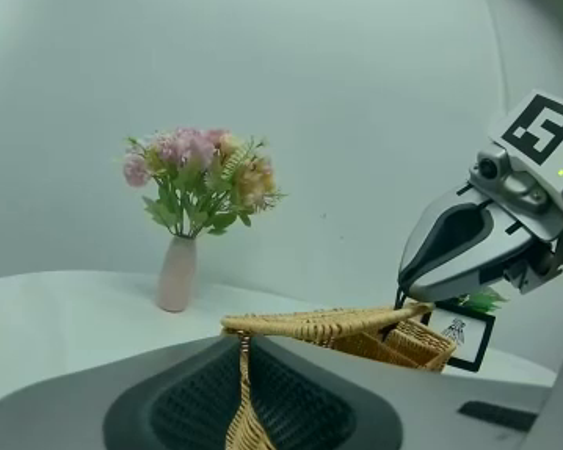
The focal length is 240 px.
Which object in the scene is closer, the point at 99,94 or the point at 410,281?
the point at 410,281

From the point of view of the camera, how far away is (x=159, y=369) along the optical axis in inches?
2.59

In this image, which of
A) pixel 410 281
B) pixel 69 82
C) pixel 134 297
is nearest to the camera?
pixel 410 281

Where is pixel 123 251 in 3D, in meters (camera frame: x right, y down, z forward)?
(-0.435, 0.077, 0.566)

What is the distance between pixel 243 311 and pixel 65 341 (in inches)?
12.37

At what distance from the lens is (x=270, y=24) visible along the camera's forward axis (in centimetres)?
55.7

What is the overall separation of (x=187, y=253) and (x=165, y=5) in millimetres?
803

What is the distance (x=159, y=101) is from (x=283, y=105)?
0.341 metres

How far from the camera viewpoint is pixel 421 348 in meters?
0.281

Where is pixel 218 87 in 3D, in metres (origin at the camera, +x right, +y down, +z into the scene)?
(-0.158, -0.369, 0.560)

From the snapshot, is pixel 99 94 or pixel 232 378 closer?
pixel 232 378

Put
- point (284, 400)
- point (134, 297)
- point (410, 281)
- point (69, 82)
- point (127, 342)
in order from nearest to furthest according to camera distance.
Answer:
point (284, 400) → point (410, 281) → point (127, 342) → point (134, 297) → point (69, 82)

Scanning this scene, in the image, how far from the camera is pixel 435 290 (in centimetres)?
16.5

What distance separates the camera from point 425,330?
334 millimetres

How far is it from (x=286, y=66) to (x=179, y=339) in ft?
2.185

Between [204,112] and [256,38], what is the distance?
0.264 m

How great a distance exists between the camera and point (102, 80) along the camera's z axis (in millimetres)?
536

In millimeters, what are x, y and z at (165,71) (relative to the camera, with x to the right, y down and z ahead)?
(-317, -441, 549)

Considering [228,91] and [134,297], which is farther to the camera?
[228,91]

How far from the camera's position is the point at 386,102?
0.586 metres

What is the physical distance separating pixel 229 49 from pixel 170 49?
18.2cm

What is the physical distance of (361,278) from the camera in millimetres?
605

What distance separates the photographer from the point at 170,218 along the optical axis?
34.8 cm
